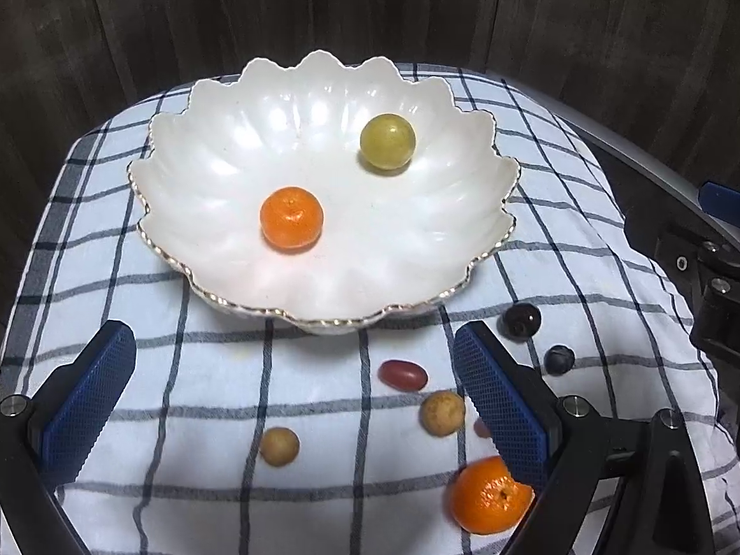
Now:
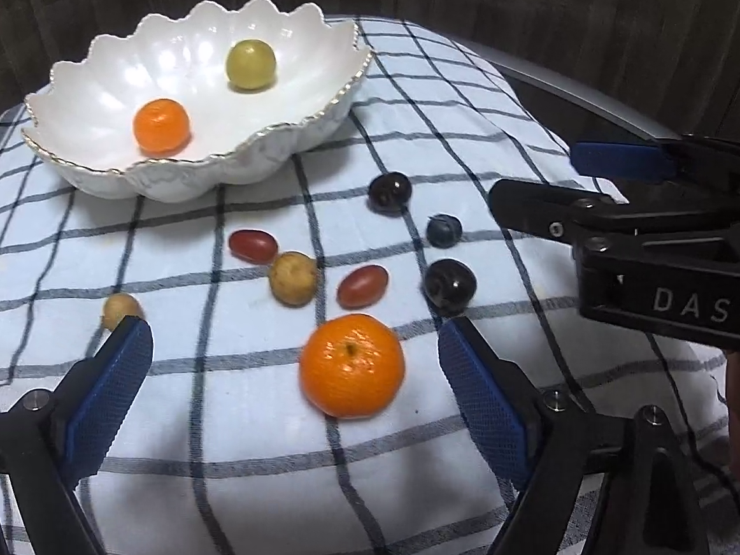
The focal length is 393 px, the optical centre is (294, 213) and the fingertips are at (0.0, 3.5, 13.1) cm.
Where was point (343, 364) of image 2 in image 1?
[496, 505]
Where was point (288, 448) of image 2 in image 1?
[432, 554]
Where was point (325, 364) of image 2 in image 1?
[484, 506]
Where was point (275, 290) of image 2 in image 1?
[425, 422]
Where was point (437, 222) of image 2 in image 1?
[556, 354]
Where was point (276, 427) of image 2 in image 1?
[423, 539]
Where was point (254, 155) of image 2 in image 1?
[426, 306]
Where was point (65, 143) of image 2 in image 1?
[175, 221]
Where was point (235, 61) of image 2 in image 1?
[373, 139]
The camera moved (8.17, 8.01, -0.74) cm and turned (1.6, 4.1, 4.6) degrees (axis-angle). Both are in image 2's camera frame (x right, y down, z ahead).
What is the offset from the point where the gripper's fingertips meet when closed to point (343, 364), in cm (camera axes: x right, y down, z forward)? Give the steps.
Same point in image 1: (496, 505)
Lens distortion: too large to triangulate
Estimated depth ≈ 14.4 cm
Right of the camera ≈ 1.9 cm
Down from the camera ≈ 5.9 cm
Offset = (right, down, depth) − fingertips = (1.9, 5.9, 14.4) − (0.0, 3.5, 13.1) = (1.9, 2.4, 1.3) cm
Between the fingers? no
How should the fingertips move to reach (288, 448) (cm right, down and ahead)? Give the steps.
Same point in image 1: (432, 554)
Lens distortion: too large to triangulate
Estimated depth ≈ 14.9 cm
Right of the camera ≈ -0.2 cm
Down from the camera ≈ 10.2 cm
Offset = (right, down, depth) − fingertips = (-0.2, 10.2, 14.9) − (0.0, 3.5, 13.1) = (-0.2, 6.7, 1.8) cm
Between the fingers? no
